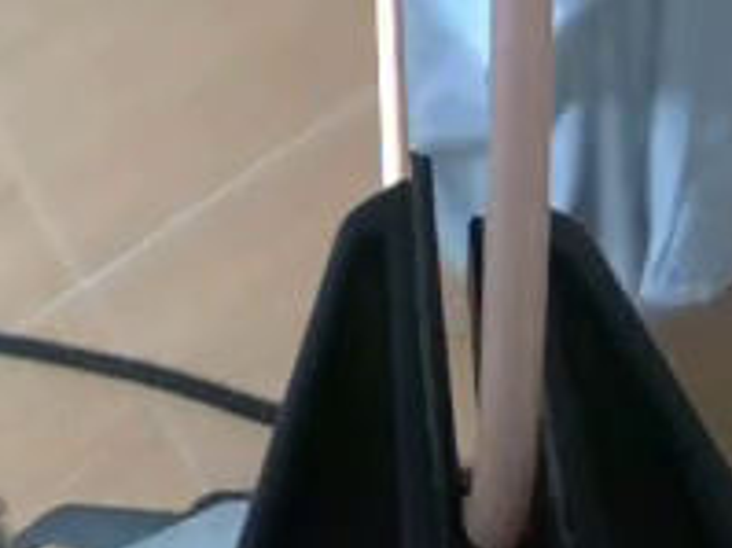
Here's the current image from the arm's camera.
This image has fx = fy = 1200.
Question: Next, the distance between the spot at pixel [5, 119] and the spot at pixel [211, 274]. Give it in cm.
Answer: 33.7 cm

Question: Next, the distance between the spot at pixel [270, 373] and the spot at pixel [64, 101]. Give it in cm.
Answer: 42.0 cm

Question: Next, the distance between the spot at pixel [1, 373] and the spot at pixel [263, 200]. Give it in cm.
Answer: 32.1 cm

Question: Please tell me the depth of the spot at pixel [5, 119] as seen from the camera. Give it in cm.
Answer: 135.2 cm

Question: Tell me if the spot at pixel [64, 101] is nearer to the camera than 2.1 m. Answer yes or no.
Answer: yes

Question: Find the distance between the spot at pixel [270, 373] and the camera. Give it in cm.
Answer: 115.9 cm

